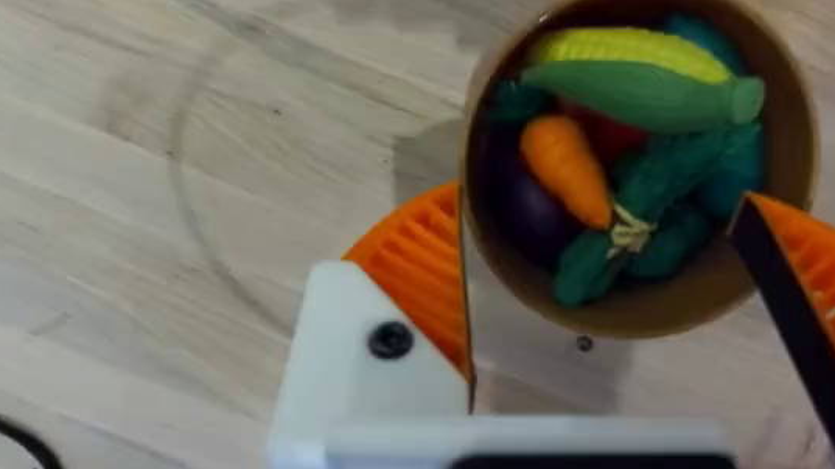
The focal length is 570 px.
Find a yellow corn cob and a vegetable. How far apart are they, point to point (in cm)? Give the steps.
Yellow corn cob: at (586, 44), depth ≈ 21.0 cm
Vegetable: at (555, 151), depth ≈ 22.9 cm
Difference across the image ≈ 3.8 cm
Depth difference = 22.9 - 21.0 = 1.9 cm
Straight-line distance = √(difference across the image² + depth difference²) = √(3.8² + 1.9²) = 4.2 cm
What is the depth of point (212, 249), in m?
0.333
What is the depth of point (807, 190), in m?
0.220
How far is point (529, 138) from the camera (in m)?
0.234
